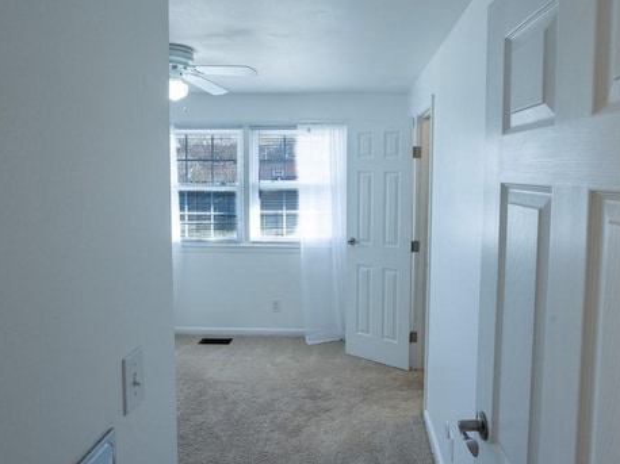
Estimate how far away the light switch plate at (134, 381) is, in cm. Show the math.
Endpoints: (133, 350), (132, 411)
Physical size ≈ 13.3 cm
Size in pixels = √((133 - 132)² + (411 - 350)²) = 61 px
Focal length ≈ 410 px
Depth = focal length × physical size / size in pixels = 410 × 13.3 / 61 = 89.4 cm
